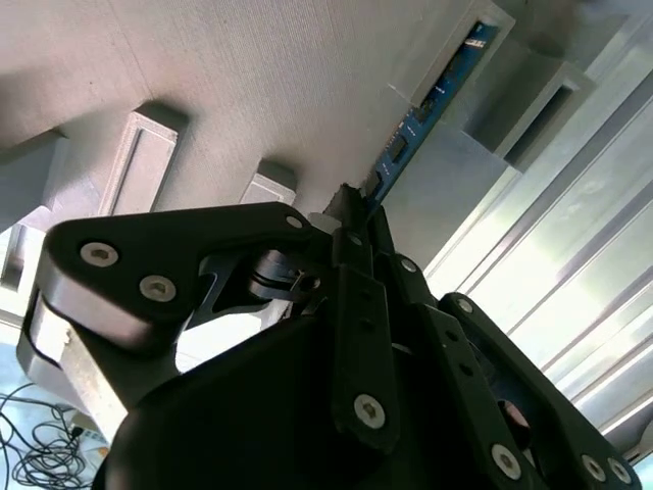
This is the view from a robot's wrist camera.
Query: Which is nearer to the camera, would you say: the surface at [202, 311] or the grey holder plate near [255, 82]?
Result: surface at [202, 311]
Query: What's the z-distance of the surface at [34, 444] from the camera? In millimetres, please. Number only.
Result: 1370
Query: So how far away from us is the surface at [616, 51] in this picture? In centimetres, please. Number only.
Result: 15
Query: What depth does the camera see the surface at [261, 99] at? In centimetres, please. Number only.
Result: 15
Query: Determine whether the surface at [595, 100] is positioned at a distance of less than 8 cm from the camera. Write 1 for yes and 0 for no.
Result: 0
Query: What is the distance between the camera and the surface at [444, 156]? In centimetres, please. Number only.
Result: 16
